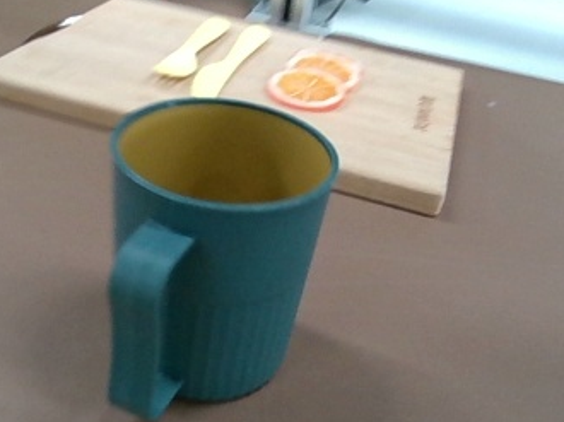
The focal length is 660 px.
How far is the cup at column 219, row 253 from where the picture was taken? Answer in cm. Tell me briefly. Measured from the camera, the cup at column 219, row 253 is 21.8 centimeters away.
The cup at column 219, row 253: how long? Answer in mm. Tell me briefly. The overall length of the cup at column 219, row 253 works out to 121 millimeters.
